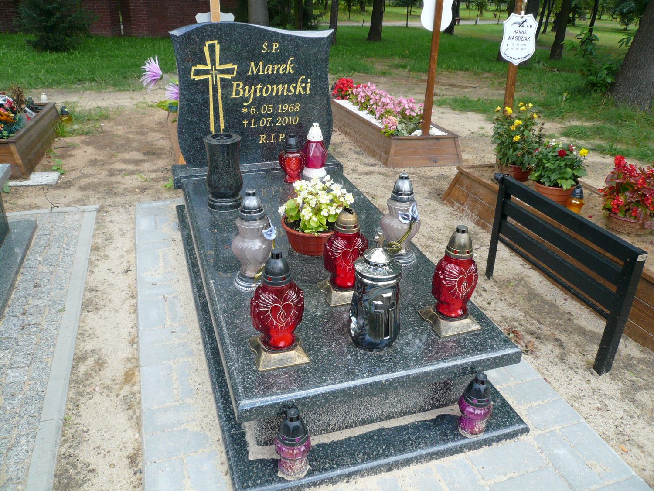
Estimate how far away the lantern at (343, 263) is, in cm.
168.3
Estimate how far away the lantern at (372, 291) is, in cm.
144.7
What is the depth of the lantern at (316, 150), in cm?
264.1
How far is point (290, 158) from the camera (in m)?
2.53
